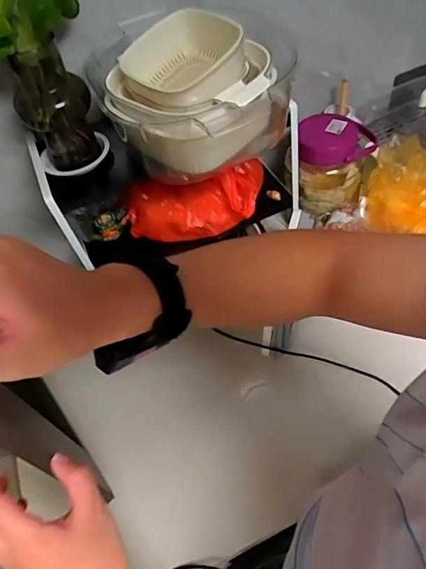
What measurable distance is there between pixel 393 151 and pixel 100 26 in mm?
528

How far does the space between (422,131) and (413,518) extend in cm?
89.4

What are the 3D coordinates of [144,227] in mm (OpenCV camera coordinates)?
(-121, -101, 762)

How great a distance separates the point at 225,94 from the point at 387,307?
347 millimetres

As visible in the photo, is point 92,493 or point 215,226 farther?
point 215,226

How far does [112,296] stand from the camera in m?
0.30

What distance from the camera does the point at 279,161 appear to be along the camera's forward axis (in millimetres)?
861

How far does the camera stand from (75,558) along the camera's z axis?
33.2cm

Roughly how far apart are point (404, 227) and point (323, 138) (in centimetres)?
22.0

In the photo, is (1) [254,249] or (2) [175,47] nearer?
(1) [254,249]

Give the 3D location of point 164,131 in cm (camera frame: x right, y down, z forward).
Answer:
(-6.1, -19.3, 54.1)

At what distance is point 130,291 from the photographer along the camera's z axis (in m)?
0.31

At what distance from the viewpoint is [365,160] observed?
855mm

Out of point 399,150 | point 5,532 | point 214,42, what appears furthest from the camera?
point 399,150

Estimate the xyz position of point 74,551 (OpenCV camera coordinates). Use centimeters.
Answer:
(-10.8, 20.7, 33.3)

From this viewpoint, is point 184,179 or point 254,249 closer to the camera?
point 254,249

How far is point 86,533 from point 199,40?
0.62 m

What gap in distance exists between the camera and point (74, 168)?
64.7cm

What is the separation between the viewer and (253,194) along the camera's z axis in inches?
29.39

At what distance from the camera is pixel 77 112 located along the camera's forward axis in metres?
0.62

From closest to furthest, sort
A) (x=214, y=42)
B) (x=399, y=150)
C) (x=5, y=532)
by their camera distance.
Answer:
(x=5, y=532) < (x=214, y=42) < (x=399, y=150)

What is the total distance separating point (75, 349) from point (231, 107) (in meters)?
0.38

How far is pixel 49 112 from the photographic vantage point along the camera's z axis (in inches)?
23.62
